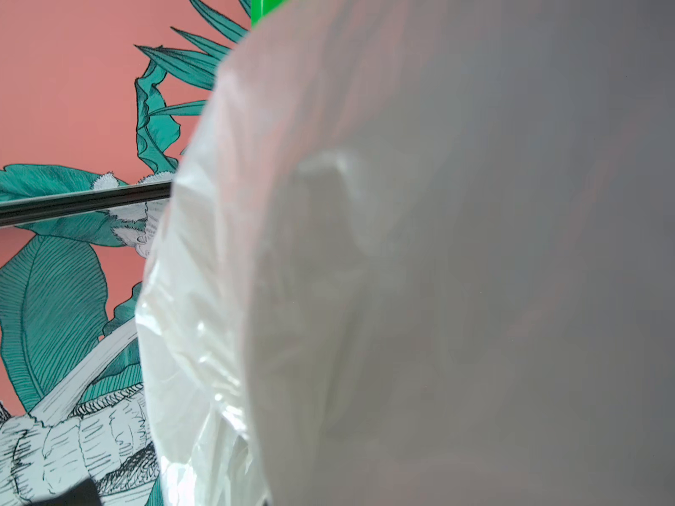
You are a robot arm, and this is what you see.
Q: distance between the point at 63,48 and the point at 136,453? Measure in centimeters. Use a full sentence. The distance from the point at 63,48 to the point at 136,453 is 68.0 cm.
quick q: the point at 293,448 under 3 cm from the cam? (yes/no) No
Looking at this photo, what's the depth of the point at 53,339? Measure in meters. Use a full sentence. Along the camera's viewing axis, the point at 53,339 is 0.515 m out.
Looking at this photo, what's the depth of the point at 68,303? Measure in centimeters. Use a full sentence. The point at 68,303 sits 54.8 cm from the camera.
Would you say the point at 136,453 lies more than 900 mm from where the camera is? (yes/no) No
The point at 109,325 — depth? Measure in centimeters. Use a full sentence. The depth of the point at 109,325 is 57.3 cm.
